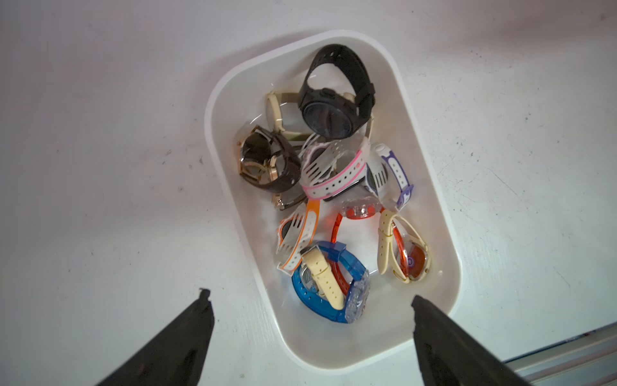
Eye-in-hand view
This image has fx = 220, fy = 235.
lateral/vertical alignment correction for the pink-and-white strap at (335, 180) Roughly 0.021m right and 0.015m up.
Looking at the image, how far left or right of the fingertips is the blue translucent watch at (316, 303)? Estimate: 0.006m right.
Question for the scene: gripper goes 0.09m ahead in its facing direction — is the brown watch at (267, 163) still beyond it? (Y/N) Y
In the hand cam, gripper up or down to aim squarely at the storage box at (320, 341)? Down, as the camera sees it.
